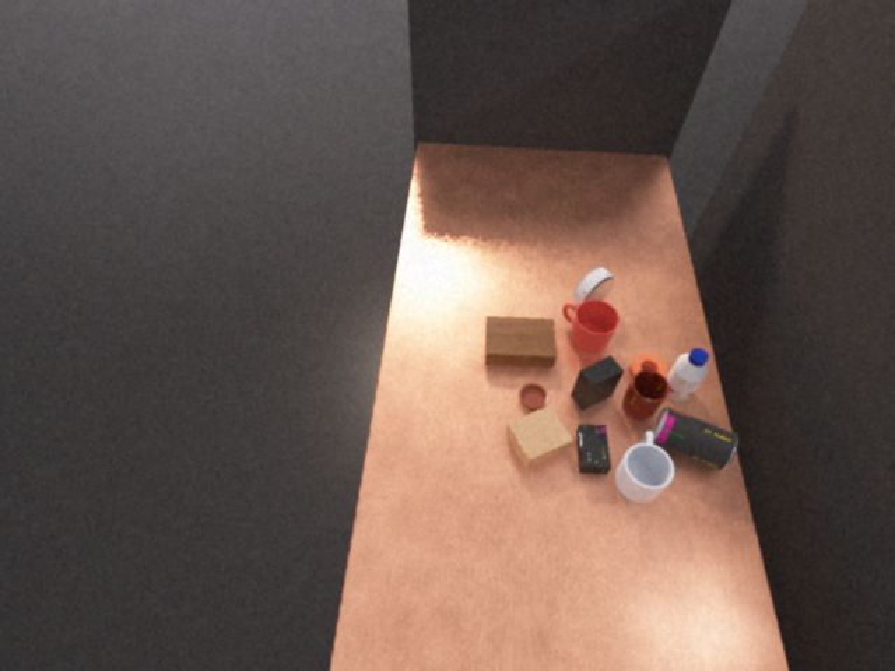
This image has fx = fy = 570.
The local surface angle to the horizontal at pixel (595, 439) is 0°.
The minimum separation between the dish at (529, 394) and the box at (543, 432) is 14 millimeters.
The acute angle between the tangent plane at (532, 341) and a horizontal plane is 0°.
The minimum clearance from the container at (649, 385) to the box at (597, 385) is 17 millimeters.
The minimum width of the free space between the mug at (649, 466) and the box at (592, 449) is 13 millimeters.
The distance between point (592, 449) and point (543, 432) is 84 millimeters.
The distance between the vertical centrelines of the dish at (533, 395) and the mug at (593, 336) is 183 millimeters.
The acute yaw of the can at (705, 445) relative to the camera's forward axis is 64°.
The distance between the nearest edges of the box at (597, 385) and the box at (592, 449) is 41 millimeters.
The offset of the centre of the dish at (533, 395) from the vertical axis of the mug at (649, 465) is 223 millimeters.
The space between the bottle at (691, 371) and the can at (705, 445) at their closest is 47 millimeters.
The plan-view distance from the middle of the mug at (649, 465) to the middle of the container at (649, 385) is 142 millimeters.
